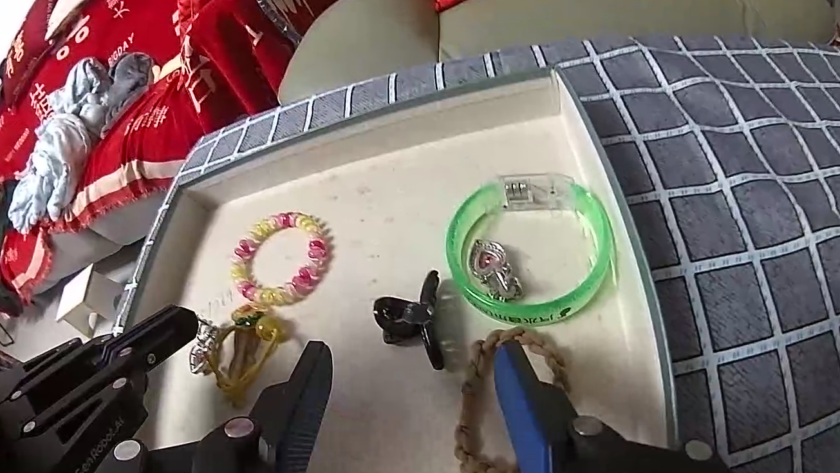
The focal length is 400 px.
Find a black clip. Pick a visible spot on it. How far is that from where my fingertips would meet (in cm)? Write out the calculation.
Where the fingertips would meet: at (413, 362), depth ≈ 12.9 cm
Black clip: at (401, 319), depth ≈ 16.3 cm
Ahead = object depth − fingertip depth = 16.3 − 12.9 = 3.4 cm
Right of the fingertips ≈ -0.5 cm
Down from the fingertips ≈ -0.9 cm
Distance = √(ahead² + right² + down²) = √(3.4² + (-0.5)² + (-0.9)²) = 3.6 cm
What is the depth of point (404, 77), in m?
0.297
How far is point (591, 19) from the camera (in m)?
0.427
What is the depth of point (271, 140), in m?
0.327
